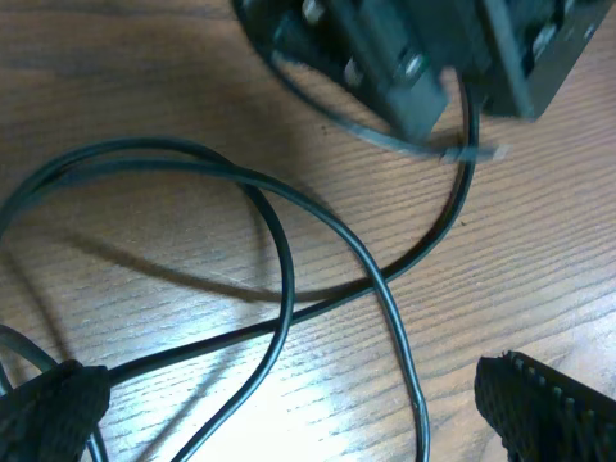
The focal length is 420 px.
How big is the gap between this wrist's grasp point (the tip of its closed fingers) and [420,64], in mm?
79

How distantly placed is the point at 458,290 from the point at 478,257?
19 millimetres

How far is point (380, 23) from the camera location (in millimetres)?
90

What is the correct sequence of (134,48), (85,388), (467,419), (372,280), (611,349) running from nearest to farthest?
(85,388) → (134,48) → (372,280) → (467,419) → (611,349)

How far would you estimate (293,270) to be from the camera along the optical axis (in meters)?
0.168

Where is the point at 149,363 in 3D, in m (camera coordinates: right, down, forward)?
(-0.059, 0.049, 0.151)

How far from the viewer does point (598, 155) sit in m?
0.235

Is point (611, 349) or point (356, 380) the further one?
point (611, 349)

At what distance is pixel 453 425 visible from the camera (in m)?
0.203

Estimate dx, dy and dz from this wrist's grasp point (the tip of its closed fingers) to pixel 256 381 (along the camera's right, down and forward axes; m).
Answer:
(-0.016, 0.026, 0.068)

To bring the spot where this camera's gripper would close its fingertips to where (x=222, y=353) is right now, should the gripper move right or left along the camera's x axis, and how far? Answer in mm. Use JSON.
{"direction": "left", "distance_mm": 29}

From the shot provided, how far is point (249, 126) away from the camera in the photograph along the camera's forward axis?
0.538ft

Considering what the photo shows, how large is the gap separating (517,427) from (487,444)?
156 millimetres

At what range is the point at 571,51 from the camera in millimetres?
101

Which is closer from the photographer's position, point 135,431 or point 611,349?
point 135,431

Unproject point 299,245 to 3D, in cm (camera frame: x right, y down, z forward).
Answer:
(-0.4, 0.6, 17.3)

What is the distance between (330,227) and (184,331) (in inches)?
2.83

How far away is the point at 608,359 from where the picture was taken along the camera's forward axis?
241mm

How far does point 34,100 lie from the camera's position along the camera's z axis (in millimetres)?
137

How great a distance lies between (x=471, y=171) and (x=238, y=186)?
0.112 metres

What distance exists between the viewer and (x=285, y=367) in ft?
0.562

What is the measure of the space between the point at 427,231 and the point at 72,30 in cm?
16.4

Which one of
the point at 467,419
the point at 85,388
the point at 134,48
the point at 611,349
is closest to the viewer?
the point at 85,388

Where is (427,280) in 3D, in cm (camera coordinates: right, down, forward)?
(5.5, 2.3, 19.6)

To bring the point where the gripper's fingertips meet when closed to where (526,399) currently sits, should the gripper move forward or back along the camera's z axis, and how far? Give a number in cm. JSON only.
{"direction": "back", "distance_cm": 1.9}

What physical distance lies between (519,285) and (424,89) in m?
0.152

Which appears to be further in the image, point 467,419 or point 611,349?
point 611,349
